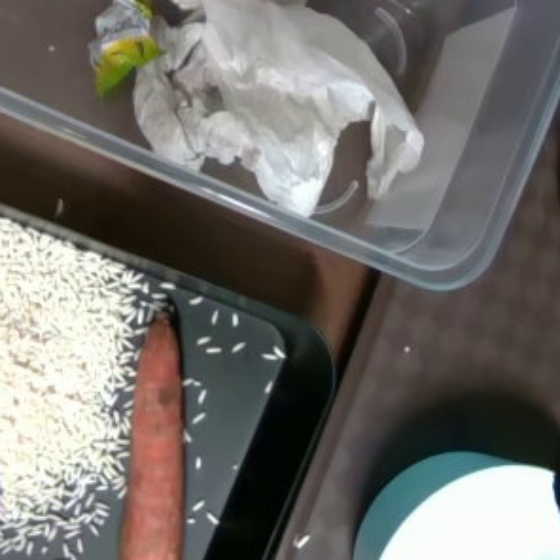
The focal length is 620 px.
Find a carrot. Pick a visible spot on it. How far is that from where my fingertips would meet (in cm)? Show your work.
Where the fingertips would meet: pixel (265, 462), depth ≈ 9.5 cm
Carrot: pixel (150, 540), depth ≈ 24.4 cm
Forward = object depth - fingertip depth = 24.4 - 9.5 = 14.9 cm
Right of the fingertips ≈ -4.8 cm
Down from the fingertips ≈ 8.4 cm
Total distance = √(forward² + right² + down²) = √(14.9² + (-4.8)² + 8.4²) = 17.8 cm
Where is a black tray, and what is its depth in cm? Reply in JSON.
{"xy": [256, 432], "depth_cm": 27.6}
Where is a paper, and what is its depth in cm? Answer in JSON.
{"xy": [269, 76], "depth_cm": 21.4}
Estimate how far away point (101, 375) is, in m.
0.26
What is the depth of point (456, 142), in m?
0.23
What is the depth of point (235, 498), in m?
0.28
